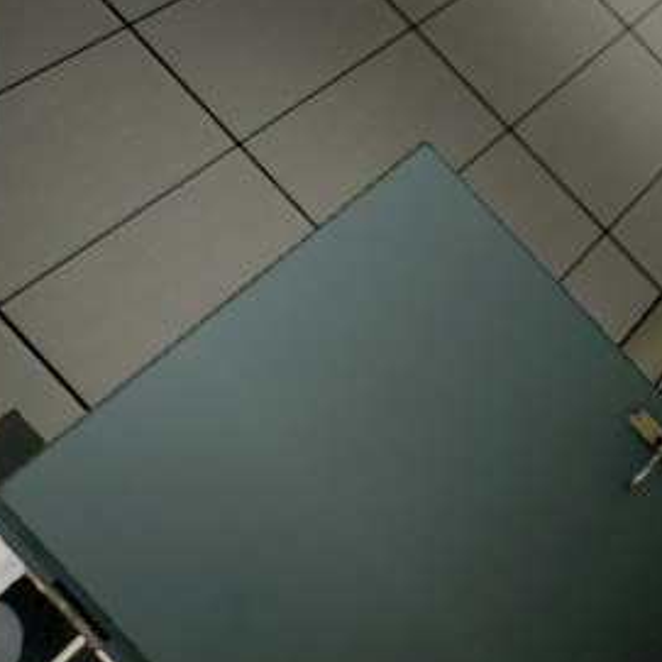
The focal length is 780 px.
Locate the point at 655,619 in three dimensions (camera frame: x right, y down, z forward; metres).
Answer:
(0.87, 0.76, 2.03)

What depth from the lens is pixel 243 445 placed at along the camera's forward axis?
1936 millimetres

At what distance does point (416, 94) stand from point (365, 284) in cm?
84

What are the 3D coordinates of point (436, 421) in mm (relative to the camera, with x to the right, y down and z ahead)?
(284, 235, 2049)

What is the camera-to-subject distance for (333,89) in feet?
8.18

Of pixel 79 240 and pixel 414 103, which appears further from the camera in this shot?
pixel 414 103

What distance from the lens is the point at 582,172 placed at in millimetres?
2670

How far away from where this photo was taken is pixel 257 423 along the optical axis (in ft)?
6.42

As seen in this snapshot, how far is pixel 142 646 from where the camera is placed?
1788 mm

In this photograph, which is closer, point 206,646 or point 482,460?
point 206,646

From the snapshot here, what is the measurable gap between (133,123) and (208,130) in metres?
0.21

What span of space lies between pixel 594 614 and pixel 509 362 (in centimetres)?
69

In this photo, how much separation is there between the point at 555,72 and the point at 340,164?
3.22 ft

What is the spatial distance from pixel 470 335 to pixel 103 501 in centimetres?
101

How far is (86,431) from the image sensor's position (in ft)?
6.15

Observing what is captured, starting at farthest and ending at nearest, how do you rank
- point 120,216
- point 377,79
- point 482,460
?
point 377,79, point 120,216, point 482,460

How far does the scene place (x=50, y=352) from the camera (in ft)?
6.64

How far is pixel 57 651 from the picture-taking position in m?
6.46

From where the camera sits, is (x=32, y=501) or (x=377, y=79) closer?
(x=32, y=501)

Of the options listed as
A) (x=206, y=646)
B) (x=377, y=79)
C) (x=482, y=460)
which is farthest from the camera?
(x=377, y=79)

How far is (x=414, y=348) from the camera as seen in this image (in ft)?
6.85

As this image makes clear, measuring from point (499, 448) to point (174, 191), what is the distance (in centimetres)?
115

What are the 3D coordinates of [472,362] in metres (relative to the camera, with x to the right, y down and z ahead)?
(0.39, 0.08, 2.11)
